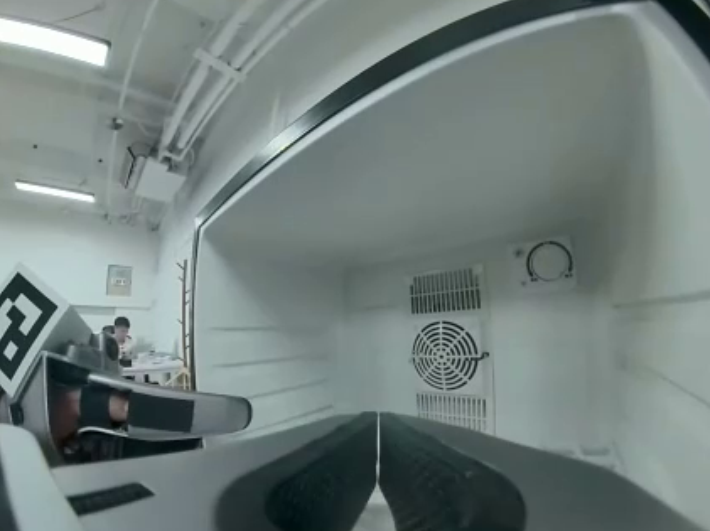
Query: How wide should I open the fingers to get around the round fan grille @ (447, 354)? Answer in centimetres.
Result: 8
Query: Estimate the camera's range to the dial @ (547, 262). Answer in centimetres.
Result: 23
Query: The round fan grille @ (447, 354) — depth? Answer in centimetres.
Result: 28
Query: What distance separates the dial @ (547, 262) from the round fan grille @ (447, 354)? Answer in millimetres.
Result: 145
